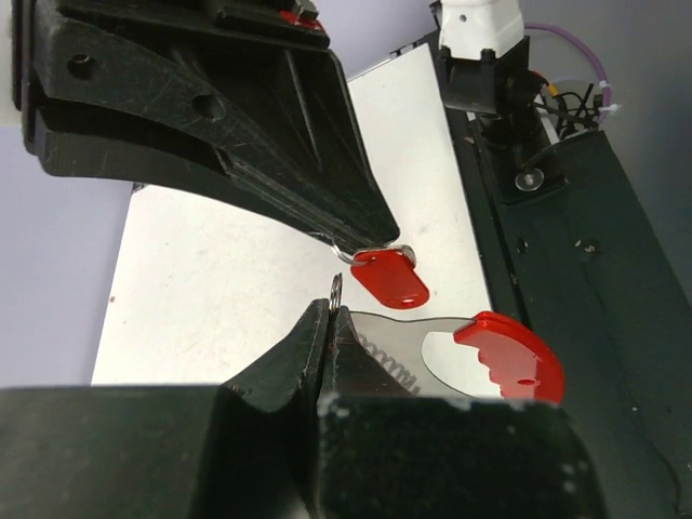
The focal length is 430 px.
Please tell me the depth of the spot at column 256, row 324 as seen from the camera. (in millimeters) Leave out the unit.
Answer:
613
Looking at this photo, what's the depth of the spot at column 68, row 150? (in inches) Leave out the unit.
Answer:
5.2
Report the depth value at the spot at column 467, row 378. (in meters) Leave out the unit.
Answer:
0.440
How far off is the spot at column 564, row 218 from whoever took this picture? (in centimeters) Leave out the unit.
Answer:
45.4
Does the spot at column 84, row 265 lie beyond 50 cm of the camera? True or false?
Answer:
true
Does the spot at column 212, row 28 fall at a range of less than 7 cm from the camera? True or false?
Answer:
false
